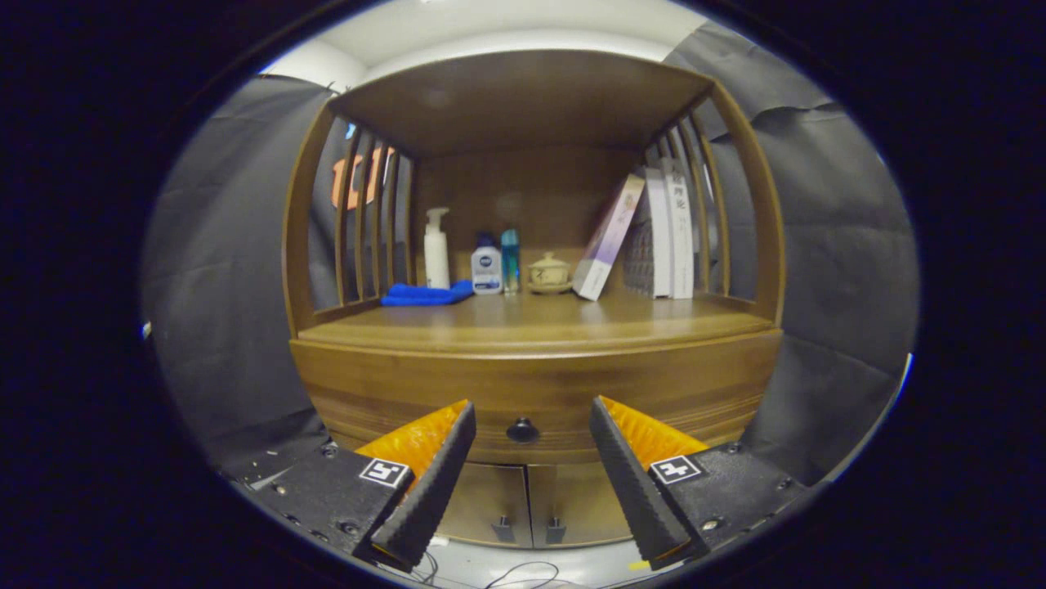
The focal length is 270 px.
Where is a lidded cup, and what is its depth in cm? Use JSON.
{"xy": [548, 271], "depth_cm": 47.6}
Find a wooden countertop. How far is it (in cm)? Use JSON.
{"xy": [534, 322], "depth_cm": 28.6}
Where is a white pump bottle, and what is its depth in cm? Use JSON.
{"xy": [437, 249], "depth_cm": 48.7}
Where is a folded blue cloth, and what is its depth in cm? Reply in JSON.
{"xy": [426, 294], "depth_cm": 42.8}
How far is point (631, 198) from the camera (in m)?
0.374
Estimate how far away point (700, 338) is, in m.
0.206
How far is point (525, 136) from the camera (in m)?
0.450
